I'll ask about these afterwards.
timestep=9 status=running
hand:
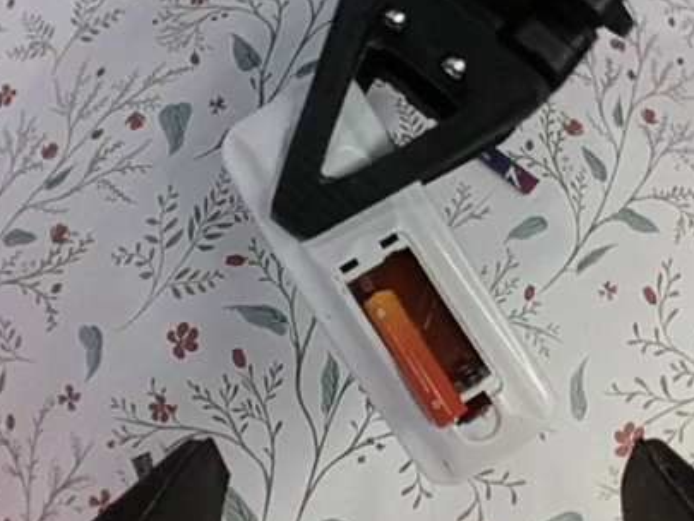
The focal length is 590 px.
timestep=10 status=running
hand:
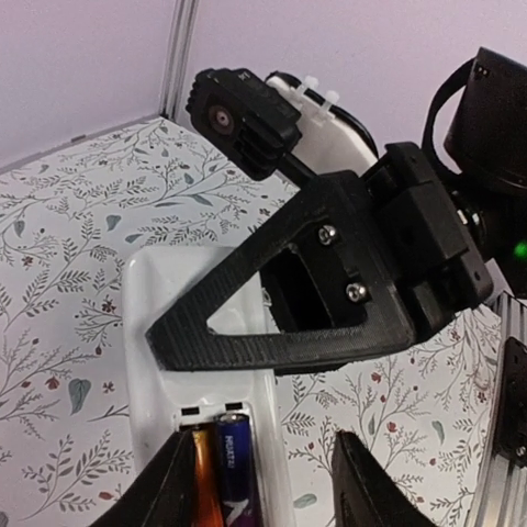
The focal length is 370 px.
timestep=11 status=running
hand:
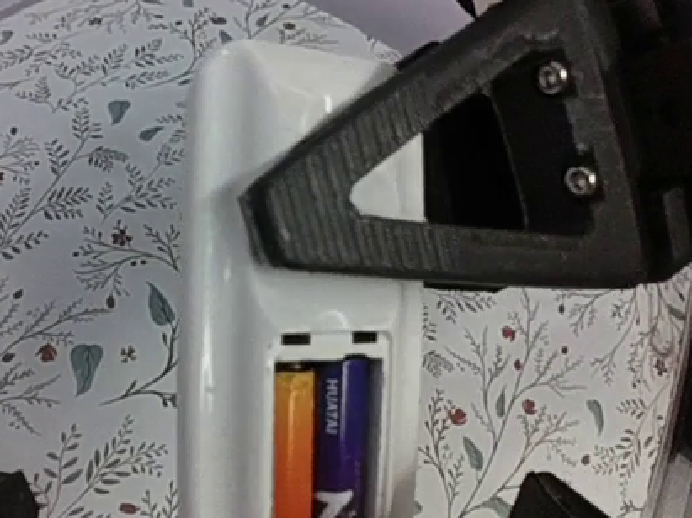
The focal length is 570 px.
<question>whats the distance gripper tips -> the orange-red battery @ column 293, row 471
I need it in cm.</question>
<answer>1.0 cm.</answer>
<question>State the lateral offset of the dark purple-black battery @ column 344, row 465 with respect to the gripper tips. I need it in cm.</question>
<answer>Right: 1.3 cm.</answer>
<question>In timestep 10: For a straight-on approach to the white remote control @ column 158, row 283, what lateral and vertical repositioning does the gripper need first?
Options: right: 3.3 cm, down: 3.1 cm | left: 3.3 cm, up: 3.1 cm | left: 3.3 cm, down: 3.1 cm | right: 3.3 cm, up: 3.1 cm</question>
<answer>left: 3.3 cm, up: 3.1 cm</answer>
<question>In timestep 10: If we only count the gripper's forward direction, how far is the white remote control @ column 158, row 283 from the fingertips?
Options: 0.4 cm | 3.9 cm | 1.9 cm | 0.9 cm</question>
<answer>3.9 cm</answer>
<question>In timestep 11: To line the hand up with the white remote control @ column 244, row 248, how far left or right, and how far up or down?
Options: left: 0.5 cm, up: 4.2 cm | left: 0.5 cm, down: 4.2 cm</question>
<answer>left: 0.5 cm, up: 4.2 cm</answer>
